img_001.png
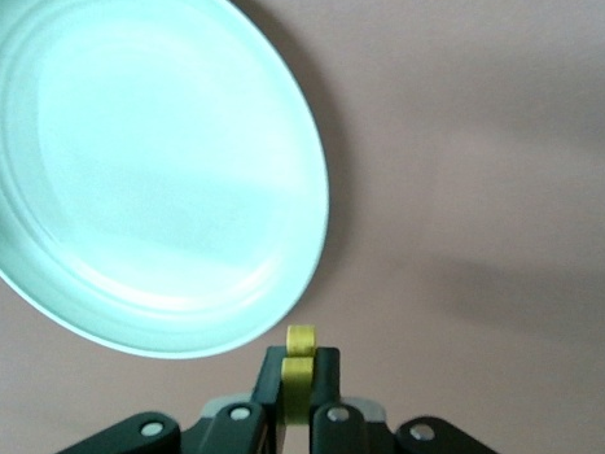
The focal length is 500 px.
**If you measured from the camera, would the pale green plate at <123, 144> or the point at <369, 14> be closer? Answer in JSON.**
{"value": "point at <369, 14>"}

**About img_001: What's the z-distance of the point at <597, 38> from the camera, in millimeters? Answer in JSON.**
{"value_mm": 185}

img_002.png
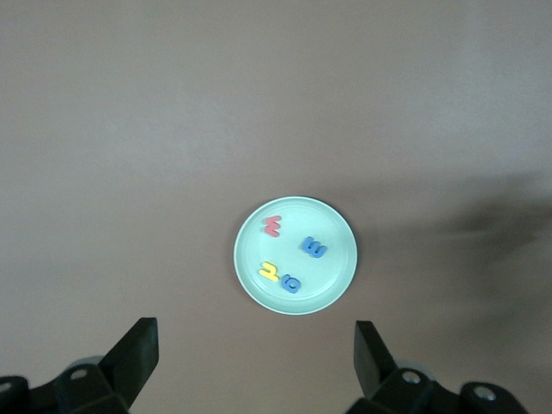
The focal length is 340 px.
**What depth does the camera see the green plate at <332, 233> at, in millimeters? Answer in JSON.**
{"value_mm": 554}

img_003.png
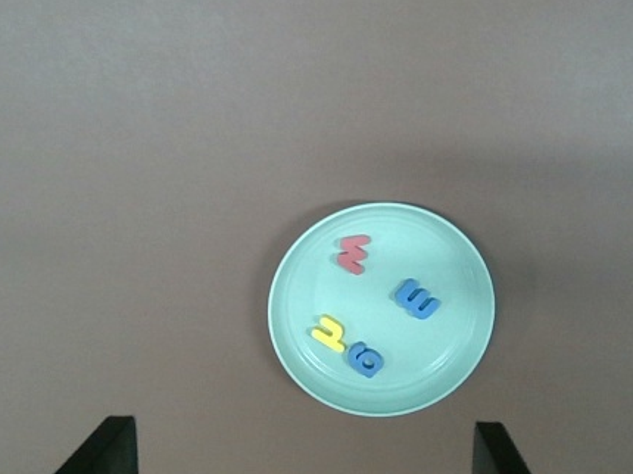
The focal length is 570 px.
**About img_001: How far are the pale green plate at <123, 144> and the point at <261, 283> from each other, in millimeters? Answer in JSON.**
{"value_mm": 97}

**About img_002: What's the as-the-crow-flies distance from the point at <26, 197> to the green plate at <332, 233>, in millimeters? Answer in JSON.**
{"value_mm": 517}

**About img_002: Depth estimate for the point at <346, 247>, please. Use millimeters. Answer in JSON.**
{"value_mm": 549}

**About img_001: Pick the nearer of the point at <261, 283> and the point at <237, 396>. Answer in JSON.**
{"value": "point at <237, 396>"}

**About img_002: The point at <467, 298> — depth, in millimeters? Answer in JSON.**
{"value_mm": 574}

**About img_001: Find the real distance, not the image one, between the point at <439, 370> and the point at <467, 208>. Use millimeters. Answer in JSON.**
{"value_mm": 95}

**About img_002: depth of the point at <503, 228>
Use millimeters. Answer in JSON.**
{"value_mm": 554}

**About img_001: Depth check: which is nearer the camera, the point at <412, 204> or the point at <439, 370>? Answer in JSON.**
{"value": "point at <412, 204>"}

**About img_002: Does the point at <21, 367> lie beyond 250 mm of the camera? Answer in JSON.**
{"value": true}

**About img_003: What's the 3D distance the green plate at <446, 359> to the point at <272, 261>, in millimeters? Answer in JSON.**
{"value_mm": 184}

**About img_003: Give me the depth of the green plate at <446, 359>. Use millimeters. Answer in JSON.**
{"value_mm": 519}

